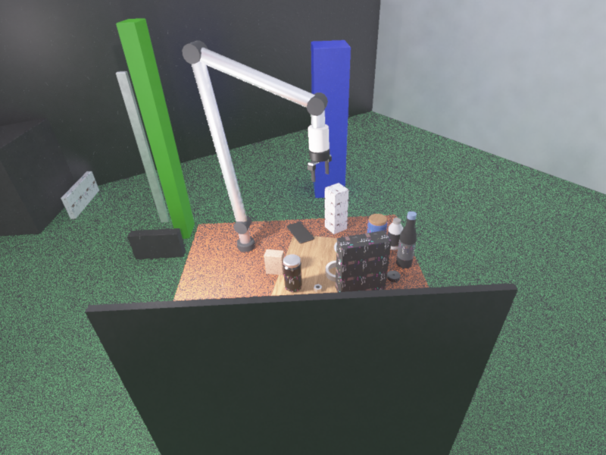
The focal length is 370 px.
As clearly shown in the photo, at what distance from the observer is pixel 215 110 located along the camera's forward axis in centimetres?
122.5

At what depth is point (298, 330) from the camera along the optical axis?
0.855 metres

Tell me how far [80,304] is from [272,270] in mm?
1684

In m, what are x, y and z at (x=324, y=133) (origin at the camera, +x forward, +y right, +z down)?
(1.184, 0.069, -0.301)

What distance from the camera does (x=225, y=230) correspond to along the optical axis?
1661 millimetres

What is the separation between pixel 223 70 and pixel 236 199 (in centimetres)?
45.7

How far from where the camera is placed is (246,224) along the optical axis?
57.54 inches

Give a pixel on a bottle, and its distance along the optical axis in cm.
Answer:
(395, 233), 146.8 cm

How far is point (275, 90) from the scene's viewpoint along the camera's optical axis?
1.143 meters

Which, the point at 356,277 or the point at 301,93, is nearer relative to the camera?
the point at 301,93

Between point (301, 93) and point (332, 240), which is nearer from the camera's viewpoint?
point (301, 93)

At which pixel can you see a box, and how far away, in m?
(336, 208), 1.544 m

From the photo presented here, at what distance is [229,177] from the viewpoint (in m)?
1.351

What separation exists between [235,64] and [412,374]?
1024 millimetres

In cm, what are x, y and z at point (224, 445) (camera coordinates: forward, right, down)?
(115.0, -24.4, 67.6)

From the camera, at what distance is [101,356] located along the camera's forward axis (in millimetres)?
2064

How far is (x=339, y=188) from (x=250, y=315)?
33.34 inches

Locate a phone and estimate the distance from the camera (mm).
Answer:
[300,232], 1618 mm

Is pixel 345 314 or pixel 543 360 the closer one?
pixel 345 314

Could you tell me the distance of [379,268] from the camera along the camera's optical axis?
1.252 metres
